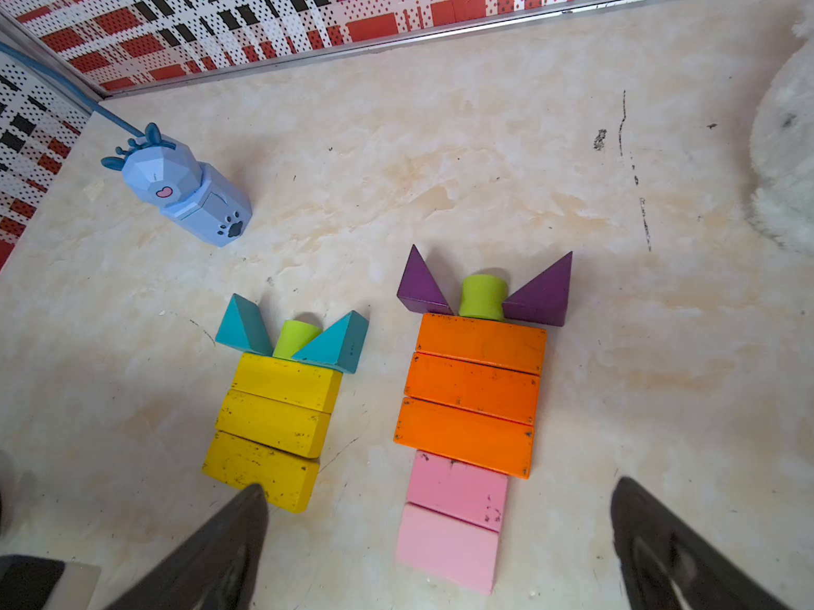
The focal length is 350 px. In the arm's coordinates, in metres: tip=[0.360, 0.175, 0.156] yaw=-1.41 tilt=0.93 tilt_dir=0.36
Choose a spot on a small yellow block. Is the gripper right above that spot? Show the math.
Small yellow block: pixel (295, 383)
Where the gripper would land: (487, 498)
Error right in the picture ~ -0.143 m
Error up in the picture ~ 0.072 m
Picture right, in the arm's axes = (cos(yaw), sin(yaw)) = (cos(-1.41), sin(-1.41)) = (0.160, -0.987)
Picture up, in the arm's axes = (-sin(yaw), cos(yaw)) = (0.987, 0.160)
Move = error right * picture right + error up * picture up = -0.143 * (0.160, -0.987) + 0.072 * (0.987, 0.160) = (0.048, 0.153) m
Goal = tip + move = (0.360, 0.175) + (0.048, 0.153) = (0.408, 0.328) m
Distance to move = sqrt(0.048**2 + 0.153**2) = 0.160 m
Lined up (within 0.02 m)? 0.160 >= 0.02, so no
